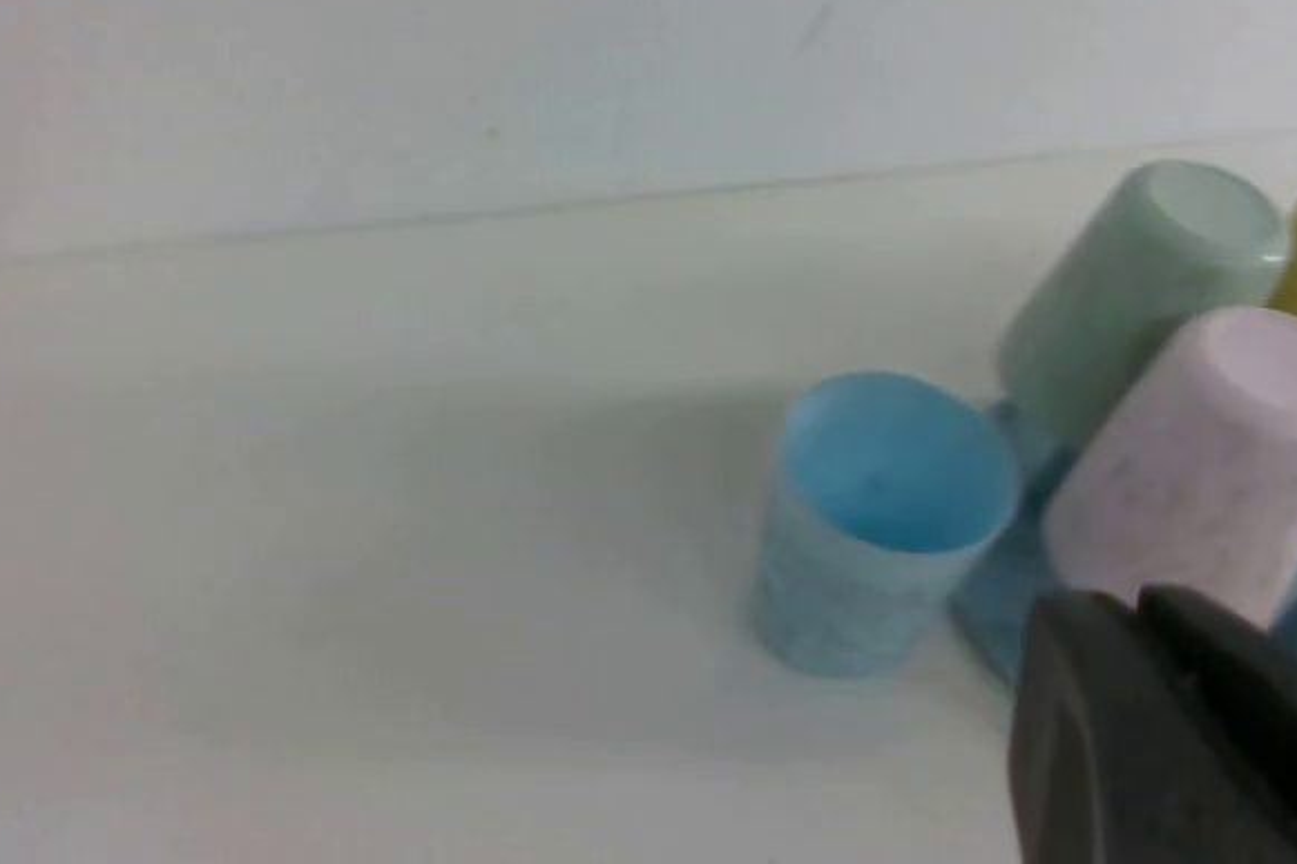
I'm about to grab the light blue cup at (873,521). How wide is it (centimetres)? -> around 6.9 cm
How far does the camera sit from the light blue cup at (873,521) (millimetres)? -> around 489 mm
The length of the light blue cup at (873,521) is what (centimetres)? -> around 10.4 cm
